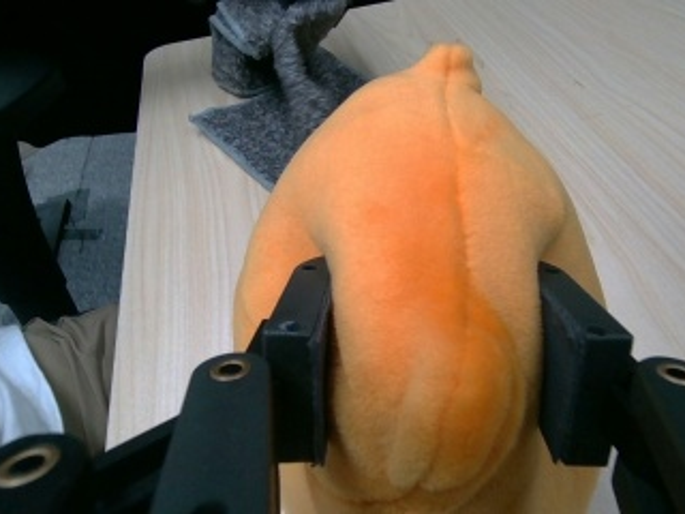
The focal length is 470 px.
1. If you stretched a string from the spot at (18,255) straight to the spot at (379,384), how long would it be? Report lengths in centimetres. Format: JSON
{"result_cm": 50.5}
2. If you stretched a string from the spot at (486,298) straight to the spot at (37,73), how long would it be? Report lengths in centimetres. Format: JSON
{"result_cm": 40.4}
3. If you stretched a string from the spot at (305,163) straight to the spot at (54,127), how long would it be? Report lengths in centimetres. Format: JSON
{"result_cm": 145.3}
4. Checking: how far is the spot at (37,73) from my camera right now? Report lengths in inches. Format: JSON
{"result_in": 14.2}
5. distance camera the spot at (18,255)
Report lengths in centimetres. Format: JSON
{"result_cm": 46.8}
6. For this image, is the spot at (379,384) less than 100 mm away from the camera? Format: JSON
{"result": true}
